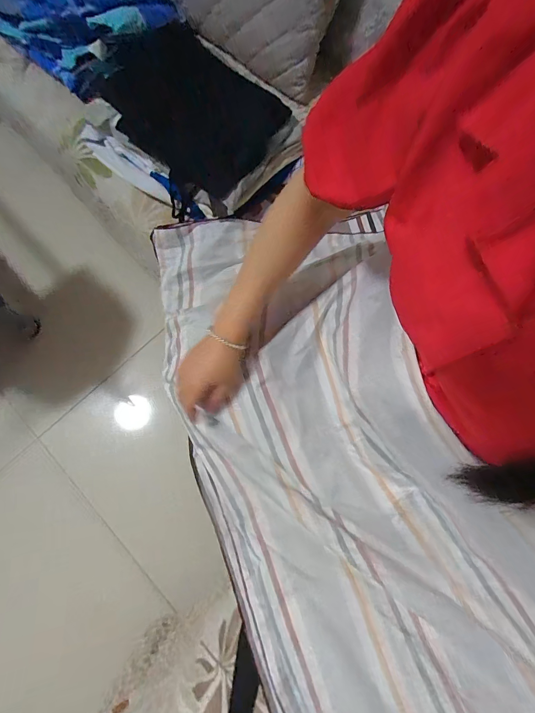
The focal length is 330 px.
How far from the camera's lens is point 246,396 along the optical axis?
0.514 metres

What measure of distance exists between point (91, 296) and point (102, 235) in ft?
0.873

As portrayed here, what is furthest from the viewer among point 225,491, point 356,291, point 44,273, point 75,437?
point 44,273

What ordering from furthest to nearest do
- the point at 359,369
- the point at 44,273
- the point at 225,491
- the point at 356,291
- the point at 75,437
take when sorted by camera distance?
the point at 44,273 → the point at 75,437 → the point at 225,491 → the point at 356,291 → the point at 359,369

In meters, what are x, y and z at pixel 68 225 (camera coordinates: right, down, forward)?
(-0.600, -0.394, 0.981)

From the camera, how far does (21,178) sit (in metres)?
1.028

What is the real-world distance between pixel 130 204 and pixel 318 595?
0.751 m

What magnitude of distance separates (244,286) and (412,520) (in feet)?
1.322

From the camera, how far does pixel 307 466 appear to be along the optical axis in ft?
1.669

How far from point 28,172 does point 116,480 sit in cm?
97.4

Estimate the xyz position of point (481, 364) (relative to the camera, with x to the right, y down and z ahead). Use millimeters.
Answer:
(141, 5, 222)

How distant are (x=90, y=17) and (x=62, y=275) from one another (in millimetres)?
722

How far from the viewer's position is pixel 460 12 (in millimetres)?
189

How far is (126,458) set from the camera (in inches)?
41.43

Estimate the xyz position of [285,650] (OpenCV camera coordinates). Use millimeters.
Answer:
(24, 406, 472)

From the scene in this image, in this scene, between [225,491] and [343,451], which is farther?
[225,491]

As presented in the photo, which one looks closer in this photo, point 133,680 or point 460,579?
point 460,579

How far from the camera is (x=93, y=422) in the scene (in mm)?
1038

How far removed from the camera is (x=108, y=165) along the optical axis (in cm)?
66.3

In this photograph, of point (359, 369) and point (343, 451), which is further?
point (343, 451)

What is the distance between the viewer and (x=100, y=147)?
2.124 feet

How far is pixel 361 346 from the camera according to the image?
43.9cm

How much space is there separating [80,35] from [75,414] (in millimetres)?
923
